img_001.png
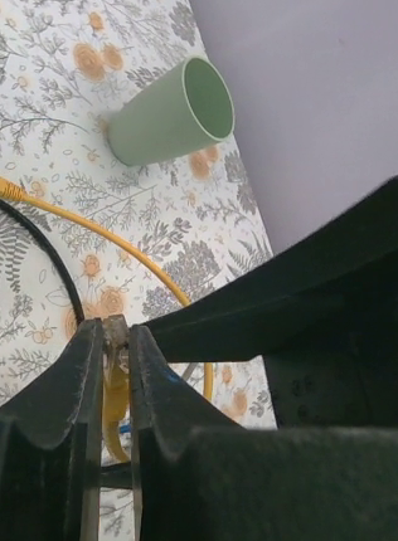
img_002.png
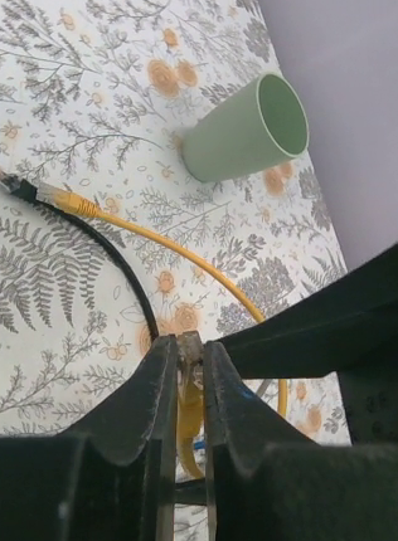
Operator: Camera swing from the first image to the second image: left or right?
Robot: Left.
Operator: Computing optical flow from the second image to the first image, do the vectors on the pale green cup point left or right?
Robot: Left.
